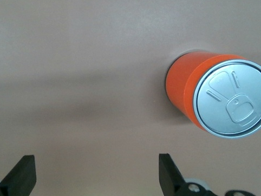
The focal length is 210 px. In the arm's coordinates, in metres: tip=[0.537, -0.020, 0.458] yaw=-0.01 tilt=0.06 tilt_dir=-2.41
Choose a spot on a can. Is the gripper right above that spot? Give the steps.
Can: pixel (218, 96)
Where the gripper would land: (113, 76)
Error right in the image ≈ 0.218 m
Error up in the image ≈ -0.014 m
Image right, in the arm's axes = (cos(yaw), sin(yaw)) = (cos(-0.01), sin(-0.01)) = (1.000, -0.010)
Image up, in the arm's axes = (-sin(yaw), cos(yaw)) = (0.010, 1.000)
Move = error right × image right + error up × image up = 0.218 × (1.000, -0.010) + (-0.014) × (0.010, 1.000) = (0.218, -0.016) m
Target = tip + move = (0.537, -0.020) + (0.218, -0.016) = (0.755, -0.036) m
Length of the move = √(0.218² + (-0.016)²) = 0.219 m
Lined up (within 0.02 m)? 0.219 ≥ 0.02, so no
